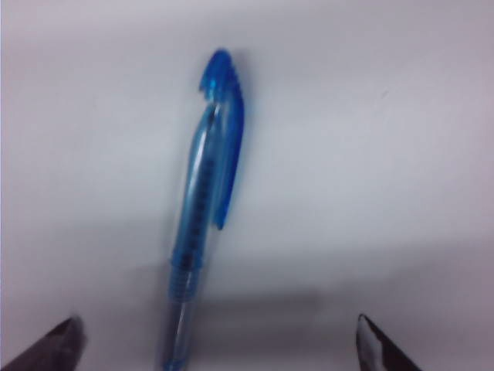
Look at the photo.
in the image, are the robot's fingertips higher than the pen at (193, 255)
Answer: No.
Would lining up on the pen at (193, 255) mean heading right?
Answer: No
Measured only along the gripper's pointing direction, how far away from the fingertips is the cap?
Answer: 4 cm more.
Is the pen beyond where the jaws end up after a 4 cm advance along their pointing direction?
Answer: No
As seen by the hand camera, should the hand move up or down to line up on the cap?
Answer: Up, in its own frame.
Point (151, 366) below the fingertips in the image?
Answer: Yes.
